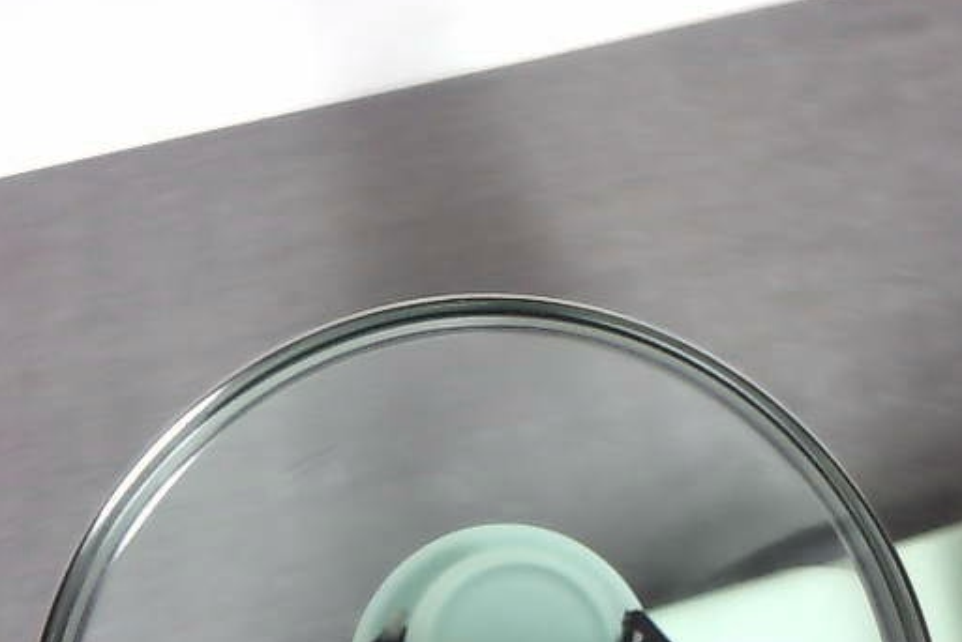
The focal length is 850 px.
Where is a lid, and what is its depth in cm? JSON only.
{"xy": [563, 427], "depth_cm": 40.6}
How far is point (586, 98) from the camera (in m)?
0.471
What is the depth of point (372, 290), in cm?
43.0
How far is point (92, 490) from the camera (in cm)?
39.3
